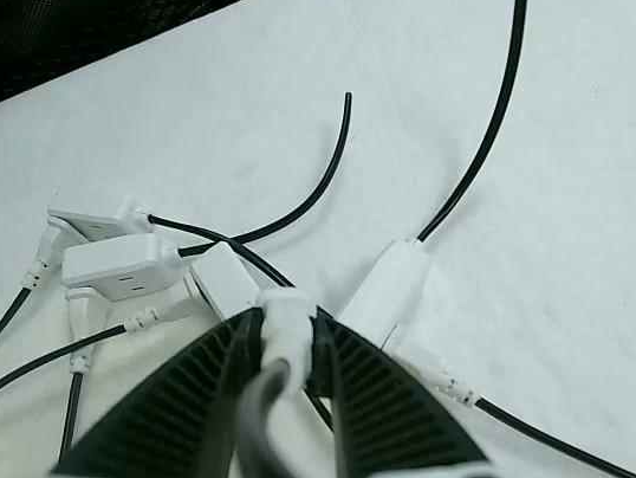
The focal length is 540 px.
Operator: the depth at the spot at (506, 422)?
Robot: 19.5 cm
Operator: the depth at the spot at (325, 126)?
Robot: 29.5 cm
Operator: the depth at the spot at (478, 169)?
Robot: 25.3 cm
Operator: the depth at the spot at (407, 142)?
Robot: 27.5 cm
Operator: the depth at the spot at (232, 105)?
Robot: 32.2 cm
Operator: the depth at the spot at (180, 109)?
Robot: 33.2 cm
